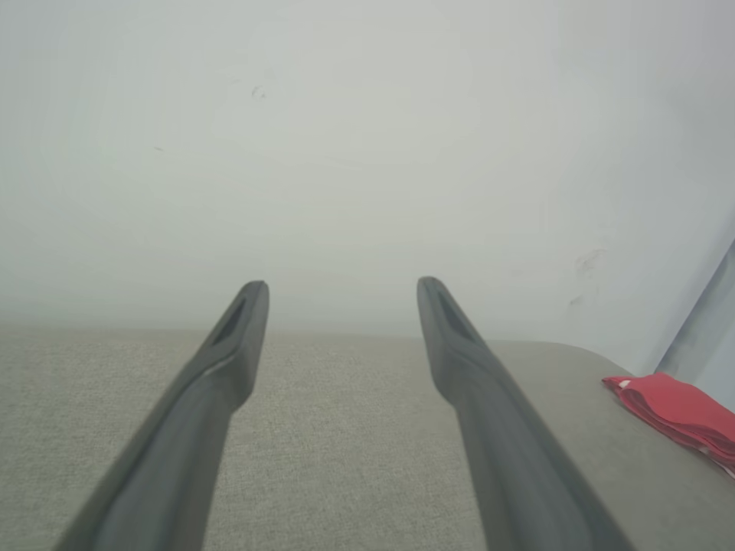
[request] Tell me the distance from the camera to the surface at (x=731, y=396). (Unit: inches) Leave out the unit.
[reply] 42.4
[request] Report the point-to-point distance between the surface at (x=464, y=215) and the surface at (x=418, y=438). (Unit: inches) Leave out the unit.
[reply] 17.0
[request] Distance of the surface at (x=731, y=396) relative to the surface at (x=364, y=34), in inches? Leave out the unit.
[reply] 54.8
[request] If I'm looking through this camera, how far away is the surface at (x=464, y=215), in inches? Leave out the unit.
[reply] 25.7
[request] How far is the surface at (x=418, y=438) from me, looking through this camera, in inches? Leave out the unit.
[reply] 12.6
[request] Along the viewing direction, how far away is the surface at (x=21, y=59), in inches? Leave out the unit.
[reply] 14.3
